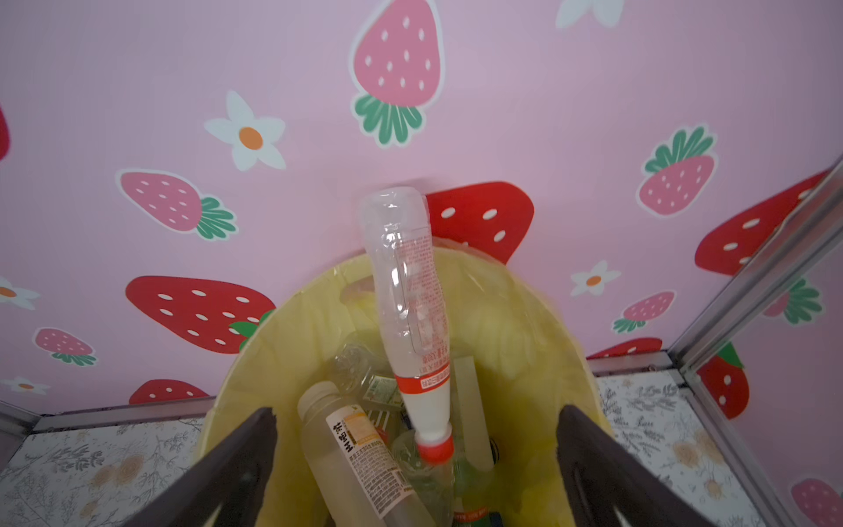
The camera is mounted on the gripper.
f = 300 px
The red cap at (411, 319) — depth?
226 mm

Which way is the red cap at (411, 319) from the fingertips, left or right, and how far?
left 2 mm

